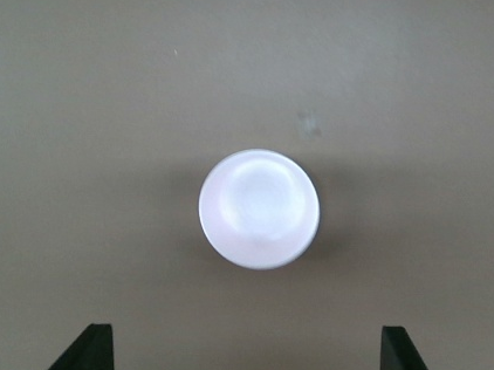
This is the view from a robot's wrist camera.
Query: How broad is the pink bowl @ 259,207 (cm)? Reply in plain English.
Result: The pink bowl @ 259,207 is approximately 13 centimeters in width.
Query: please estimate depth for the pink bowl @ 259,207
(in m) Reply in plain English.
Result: Seen from the camera, the pink bowl @ 259,207 lies at a depth of 0.50 meters.
